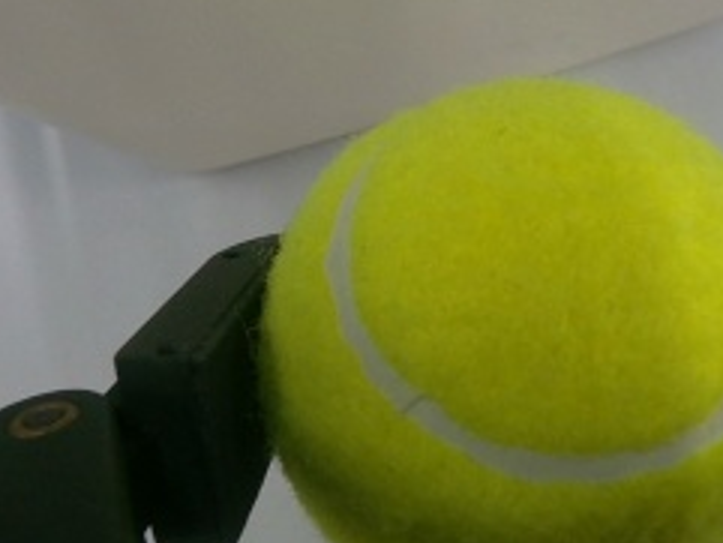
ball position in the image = (529, 349)
